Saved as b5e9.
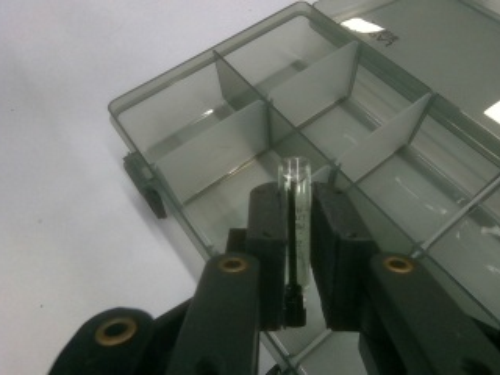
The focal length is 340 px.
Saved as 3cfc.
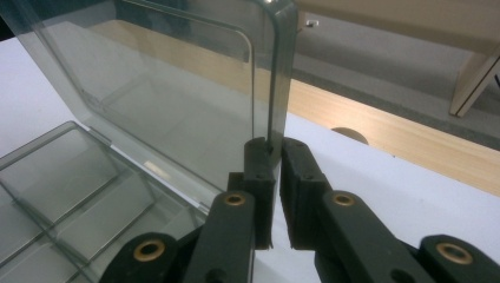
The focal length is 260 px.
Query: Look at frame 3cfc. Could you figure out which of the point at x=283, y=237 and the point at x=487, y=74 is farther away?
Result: point at x=487, y=74
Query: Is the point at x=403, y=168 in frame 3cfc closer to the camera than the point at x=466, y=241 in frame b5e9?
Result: nope
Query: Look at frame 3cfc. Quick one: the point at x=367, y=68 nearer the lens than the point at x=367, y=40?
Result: yep
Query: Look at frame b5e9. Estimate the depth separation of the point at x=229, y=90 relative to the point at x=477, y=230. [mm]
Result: 33
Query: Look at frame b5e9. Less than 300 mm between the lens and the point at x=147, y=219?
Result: yep
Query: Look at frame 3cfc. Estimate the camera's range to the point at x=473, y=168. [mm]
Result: 266
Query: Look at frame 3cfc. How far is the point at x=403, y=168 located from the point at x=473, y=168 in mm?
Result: 91
